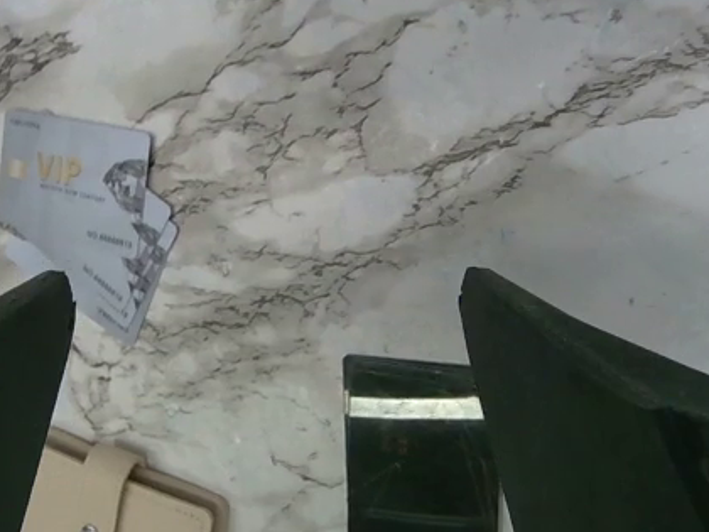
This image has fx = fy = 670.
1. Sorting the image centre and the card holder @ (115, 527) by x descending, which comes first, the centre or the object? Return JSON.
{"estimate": "the centre"}
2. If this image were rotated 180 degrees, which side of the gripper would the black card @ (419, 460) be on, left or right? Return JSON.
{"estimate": "left"}
